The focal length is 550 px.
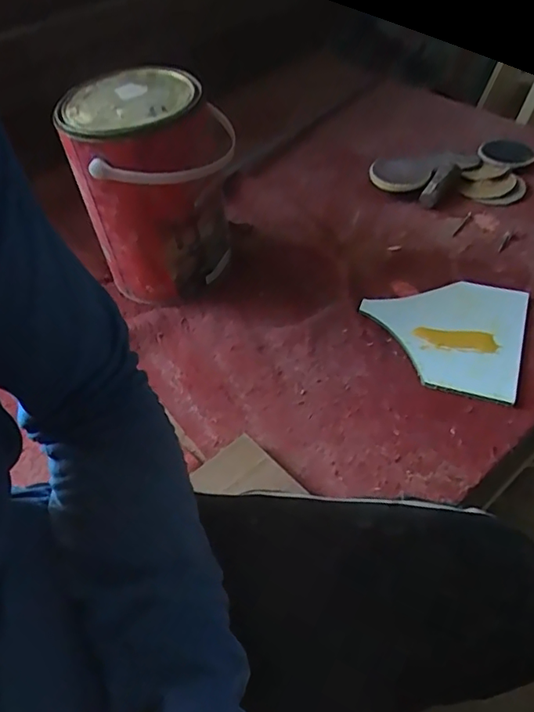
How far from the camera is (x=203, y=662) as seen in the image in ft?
0.949

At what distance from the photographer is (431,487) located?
0.562 meters

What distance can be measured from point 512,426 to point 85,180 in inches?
21.61

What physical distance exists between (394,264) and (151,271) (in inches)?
13.69

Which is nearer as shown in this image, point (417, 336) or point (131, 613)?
point (131, 613)

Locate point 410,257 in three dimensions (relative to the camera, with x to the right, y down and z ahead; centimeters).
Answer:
(21.1, -14.4, 81.0)

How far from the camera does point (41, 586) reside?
30.8cm

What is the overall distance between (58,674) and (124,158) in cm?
46.1

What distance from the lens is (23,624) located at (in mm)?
285

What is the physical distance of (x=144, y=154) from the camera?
0.585 meters

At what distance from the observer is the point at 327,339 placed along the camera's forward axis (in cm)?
70.0

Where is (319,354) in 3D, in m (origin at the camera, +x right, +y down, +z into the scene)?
(0.066, -0.001, 0.686)

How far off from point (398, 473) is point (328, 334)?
0.208m

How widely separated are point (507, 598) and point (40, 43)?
1.087 meters

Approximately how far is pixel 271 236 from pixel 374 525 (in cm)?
52.3

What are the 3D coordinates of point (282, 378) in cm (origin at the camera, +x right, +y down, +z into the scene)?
(1.8, 2.7, 65.7)

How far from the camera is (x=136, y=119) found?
24.07 inches

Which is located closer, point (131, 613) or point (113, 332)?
point (131, 613)

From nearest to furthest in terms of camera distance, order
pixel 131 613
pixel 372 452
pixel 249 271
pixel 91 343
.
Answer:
pixel 131 613, pixel 91 343, pixel 372 452, pixel 249 271

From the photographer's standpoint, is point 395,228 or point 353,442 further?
point 395,228

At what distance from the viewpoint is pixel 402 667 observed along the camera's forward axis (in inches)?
15.82

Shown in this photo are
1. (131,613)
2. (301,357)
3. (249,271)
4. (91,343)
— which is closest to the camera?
(131,613)

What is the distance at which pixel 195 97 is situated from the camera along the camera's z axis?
0.623 meters
